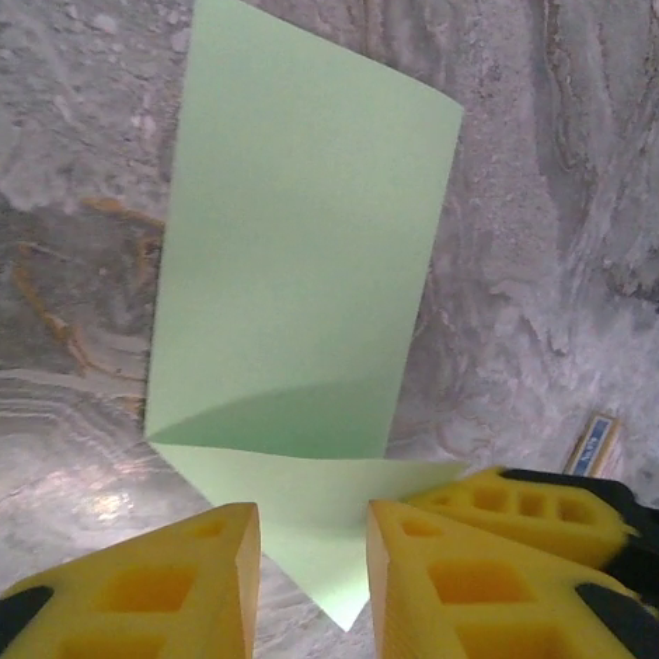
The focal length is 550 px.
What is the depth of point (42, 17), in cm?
9.2
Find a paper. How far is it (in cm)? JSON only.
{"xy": [296, 267], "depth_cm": 15.0}
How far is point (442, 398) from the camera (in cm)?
22.8
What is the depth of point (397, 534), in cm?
7.6
